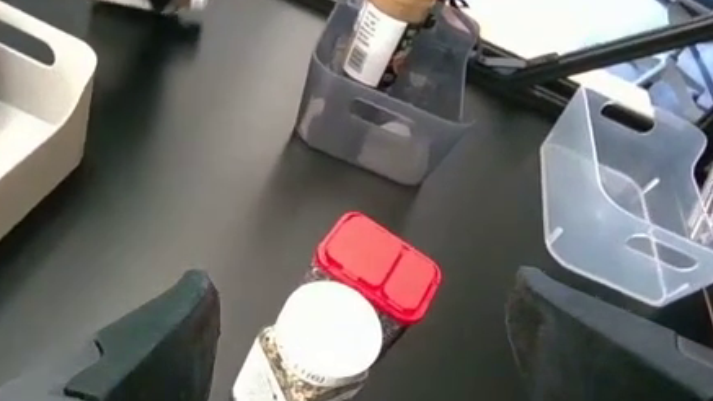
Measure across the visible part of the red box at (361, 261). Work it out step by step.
Physical size ≈ 6.5 cm
Opposite edges: (328, 231), (421, 317)
Apparent size = √((421 - 328)² + (317 - 231)²) = 127 px
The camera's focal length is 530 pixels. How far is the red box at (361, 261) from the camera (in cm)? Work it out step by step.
Depth = focal length × physical size / apparent size = 530 × 6.5 / 127 = 27.1 cm
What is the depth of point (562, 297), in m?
0.088
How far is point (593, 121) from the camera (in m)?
0.552
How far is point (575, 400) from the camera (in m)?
0.082
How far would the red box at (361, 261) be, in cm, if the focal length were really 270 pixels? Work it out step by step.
Depth = focal length × physical size / apparent size = 270 × 6.5 / 127 = 13.8 cm
